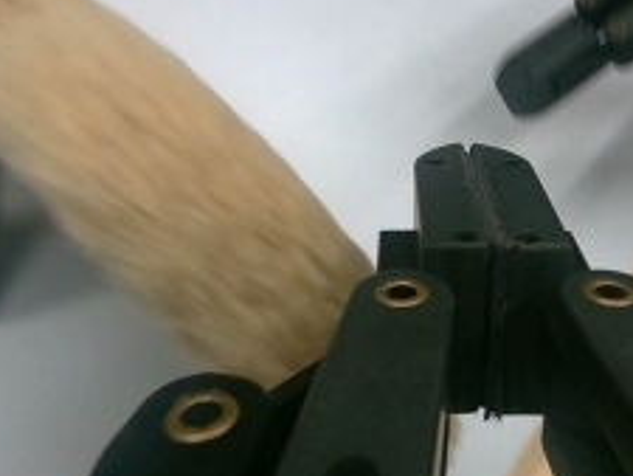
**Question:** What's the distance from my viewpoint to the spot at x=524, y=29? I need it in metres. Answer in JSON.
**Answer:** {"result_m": 0.348}

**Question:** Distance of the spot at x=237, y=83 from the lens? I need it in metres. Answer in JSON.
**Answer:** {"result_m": 0.289}

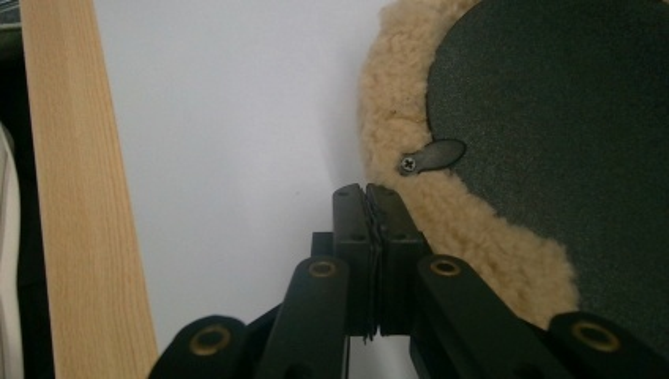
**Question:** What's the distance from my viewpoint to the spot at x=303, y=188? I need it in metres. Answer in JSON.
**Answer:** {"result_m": 0.128}

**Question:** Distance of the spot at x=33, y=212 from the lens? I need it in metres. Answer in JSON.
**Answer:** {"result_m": 0.183}

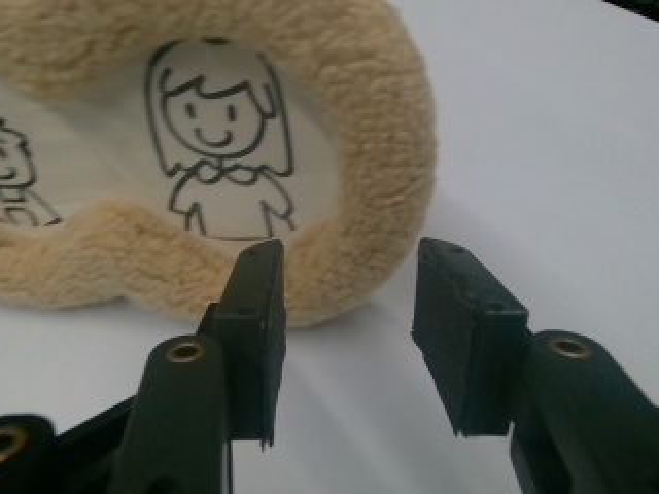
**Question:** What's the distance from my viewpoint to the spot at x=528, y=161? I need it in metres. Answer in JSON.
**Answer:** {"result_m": 0.224}

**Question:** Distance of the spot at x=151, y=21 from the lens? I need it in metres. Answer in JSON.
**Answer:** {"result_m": 0.111}

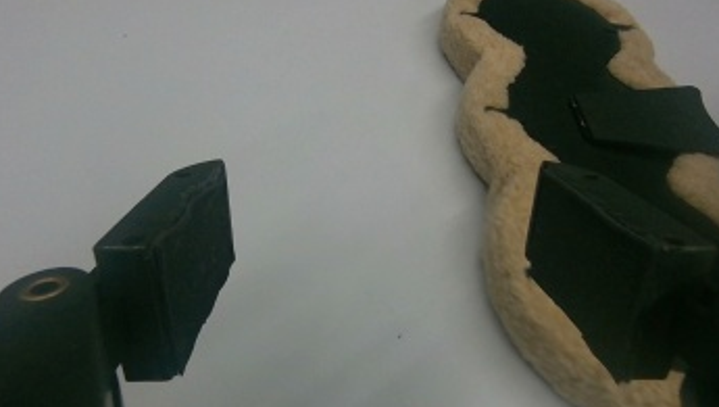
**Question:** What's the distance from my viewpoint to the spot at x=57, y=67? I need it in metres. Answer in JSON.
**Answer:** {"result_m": 0.255}

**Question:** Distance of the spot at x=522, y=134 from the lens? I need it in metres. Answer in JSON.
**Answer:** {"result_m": 0.232}

